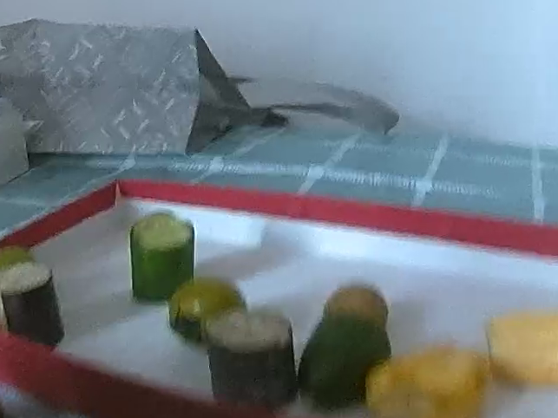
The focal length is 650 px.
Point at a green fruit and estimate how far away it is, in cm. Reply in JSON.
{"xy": [344, 349], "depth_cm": 24.7}
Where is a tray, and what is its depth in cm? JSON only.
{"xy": [446, 271], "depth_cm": 35.3}
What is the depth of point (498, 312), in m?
0.314
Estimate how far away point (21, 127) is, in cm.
56.6
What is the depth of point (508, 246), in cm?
34.0
